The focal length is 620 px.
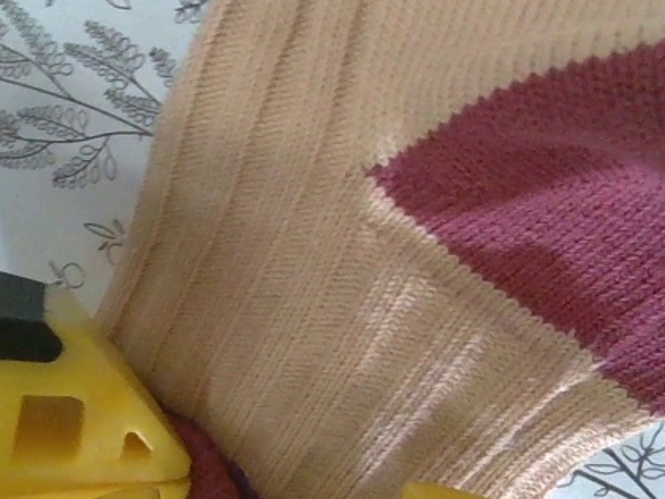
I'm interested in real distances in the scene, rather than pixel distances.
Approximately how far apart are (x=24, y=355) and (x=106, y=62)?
0.067m

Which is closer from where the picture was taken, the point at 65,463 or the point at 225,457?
the point at 65,463

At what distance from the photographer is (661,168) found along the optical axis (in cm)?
8.2

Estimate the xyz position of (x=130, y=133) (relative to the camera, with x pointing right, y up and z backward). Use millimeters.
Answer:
(-41, 23, -122)

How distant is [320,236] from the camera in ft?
0.343

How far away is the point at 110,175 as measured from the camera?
0.125 meters

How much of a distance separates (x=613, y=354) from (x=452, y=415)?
0.085 ft

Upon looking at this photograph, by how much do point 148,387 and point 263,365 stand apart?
0.087ft

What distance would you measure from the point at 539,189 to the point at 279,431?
59mm

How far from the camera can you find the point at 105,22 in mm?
120

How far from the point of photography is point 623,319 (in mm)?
93

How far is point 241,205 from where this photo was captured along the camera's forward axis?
10.9 cm

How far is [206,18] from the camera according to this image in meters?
0.112

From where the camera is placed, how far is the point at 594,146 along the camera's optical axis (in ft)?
0.275

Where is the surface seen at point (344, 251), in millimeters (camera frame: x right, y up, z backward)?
(2, 0, -103)

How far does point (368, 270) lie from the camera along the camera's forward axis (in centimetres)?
10.2

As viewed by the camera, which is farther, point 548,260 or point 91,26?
point 91,26

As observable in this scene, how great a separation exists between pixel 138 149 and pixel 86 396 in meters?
0.054

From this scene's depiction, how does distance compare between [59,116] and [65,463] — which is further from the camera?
[59,116]

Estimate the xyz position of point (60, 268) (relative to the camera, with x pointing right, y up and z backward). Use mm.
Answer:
(-60, -4, -131)
